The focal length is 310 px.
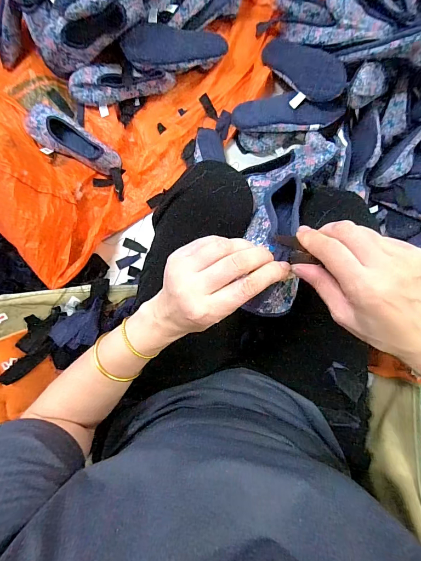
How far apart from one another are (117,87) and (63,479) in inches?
33.55

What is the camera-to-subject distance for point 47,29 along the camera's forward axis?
710 mm

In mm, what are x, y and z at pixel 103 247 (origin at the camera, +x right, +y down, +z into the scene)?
(-281, -86, 813)

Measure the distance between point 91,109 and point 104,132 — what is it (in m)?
0.067

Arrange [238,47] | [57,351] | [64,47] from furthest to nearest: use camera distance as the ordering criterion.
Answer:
[238,47], [64,47], [57,351]

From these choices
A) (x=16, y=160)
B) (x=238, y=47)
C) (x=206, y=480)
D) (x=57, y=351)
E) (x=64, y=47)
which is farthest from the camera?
(x=238, y=47)

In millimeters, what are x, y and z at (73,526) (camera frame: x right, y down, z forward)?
(-89, 160, 201)

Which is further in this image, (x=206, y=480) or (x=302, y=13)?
(x=302, y=13)

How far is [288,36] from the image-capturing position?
0.788 meters

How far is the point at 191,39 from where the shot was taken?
30.94 inches

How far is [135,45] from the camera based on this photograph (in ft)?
2.426

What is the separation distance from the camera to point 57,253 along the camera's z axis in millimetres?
726

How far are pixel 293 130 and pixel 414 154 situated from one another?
288mm

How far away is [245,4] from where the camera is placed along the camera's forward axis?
853mm

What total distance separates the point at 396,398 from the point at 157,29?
3.044ft

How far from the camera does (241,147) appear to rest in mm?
840

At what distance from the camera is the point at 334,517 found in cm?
23.4

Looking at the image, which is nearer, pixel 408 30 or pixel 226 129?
pixel 408 30

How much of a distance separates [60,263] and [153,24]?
61.6 centimetres

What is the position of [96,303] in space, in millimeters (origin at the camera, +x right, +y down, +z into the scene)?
(-169, 34, 457)

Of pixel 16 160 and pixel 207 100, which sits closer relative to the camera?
pixel 16 160

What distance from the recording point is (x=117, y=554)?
18.7 centimetres

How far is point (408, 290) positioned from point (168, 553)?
234mm
